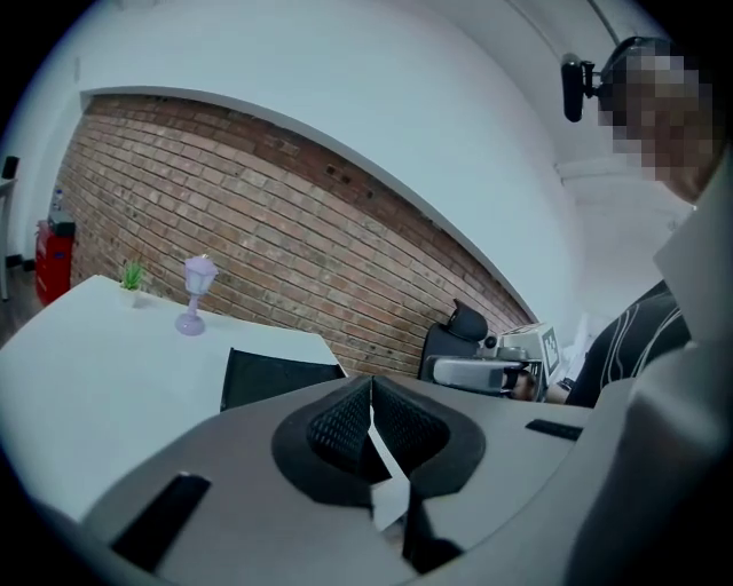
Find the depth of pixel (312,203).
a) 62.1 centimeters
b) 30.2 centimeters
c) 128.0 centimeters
a
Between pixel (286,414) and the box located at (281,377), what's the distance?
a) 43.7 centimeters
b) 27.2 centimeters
b
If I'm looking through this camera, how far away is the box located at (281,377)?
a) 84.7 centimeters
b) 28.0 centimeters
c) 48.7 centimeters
b
